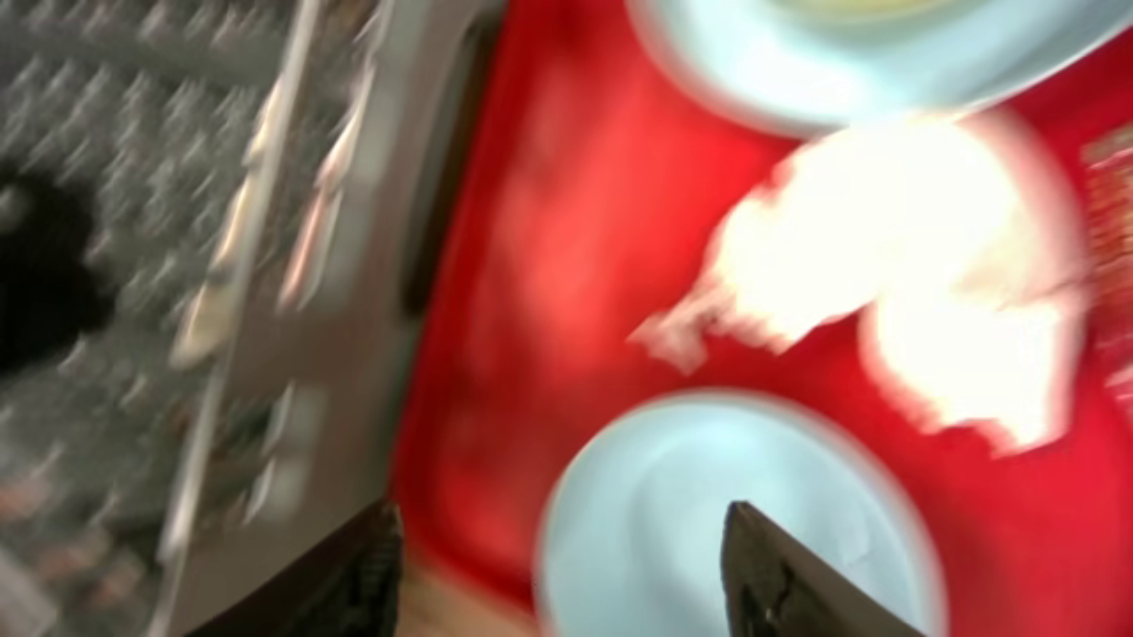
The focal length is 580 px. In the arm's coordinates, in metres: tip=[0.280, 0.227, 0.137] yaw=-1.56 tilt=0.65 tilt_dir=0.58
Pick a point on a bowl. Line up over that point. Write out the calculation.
Bowl: pixel (705, 450)
Where the gripper would land: (698, 443)
Offset right in the picture ~ 0.002 m
Offset up in the picture ~ -0.002 m
Picture right, in the arm's axes = (cos(yaw), sin(yaw)) = (cos(-1.56), sin(-1.56)) = (0.011, -1.000)
Picture up, in the arm's axes = (-sin(yaw), cos(yaw)) = (1.000, 0.011)
Move = offset right * picture right + offset up * picture up = 0.002 * (0.011, -1.000) + (-0.002) * (1.000, 0.011) = (-0.002, -0.002) m
Target = tip + move = (0.280, 0.227) + (-0.002, -0.002) = (0.278, 0.225) m
Distance to move = sqrt((-0.002)**2 + (-0.002)**2) = 0.003 m
Lined up already (within 0.02 m)? 0.003 < 0.02, so yes
